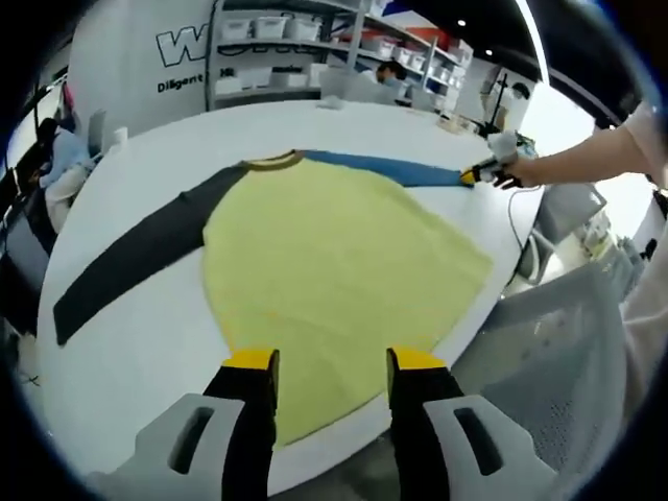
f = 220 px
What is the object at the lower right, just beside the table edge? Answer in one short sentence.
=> It is a grey plastic basket or bin with small holes in it.
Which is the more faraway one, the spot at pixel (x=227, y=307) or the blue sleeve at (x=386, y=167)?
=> The blue sleeve at (x=386, y=167)
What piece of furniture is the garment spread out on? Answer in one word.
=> Table
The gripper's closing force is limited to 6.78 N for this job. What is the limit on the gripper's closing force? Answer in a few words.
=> 6.78 N
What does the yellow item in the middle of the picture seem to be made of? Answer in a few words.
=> Soft fabric
